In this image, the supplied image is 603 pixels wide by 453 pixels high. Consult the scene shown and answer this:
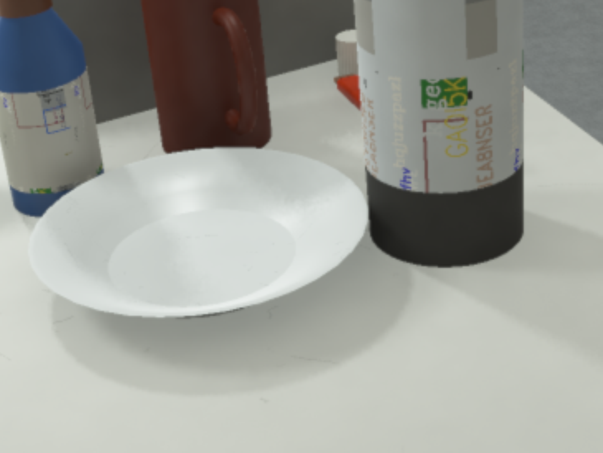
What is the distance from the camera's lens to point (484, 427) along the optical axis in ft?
1.526

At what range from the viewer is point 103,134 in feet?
2.416

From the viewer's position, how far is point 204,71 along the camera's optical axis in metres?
0.659

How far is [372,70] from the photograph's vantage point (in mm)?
537

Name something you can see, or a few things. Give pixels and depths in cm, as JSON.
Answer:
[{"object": "mug", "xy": [204, 50], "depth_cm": 65.3}, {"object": "plate", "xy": [197, 232], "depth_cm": 60.8}, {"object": "bottle", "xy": [40, 98], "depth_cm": 61.0}]

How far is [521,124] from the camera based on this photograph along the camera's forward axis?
557 millimetres

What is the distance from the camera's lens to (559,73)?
2.635 meters

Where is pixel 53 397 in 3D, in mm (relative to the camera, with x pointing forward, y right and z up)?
(501, -105, -73)

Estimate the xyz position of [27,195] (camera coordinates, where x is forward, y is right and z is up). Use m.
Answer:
(0.641, -0.151, 0.017)

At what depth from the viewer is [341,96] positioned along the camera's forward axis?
29.83 inches

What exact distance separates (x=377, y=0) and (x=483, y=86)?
61 mm

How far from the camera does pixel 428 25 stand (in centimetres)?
50.9
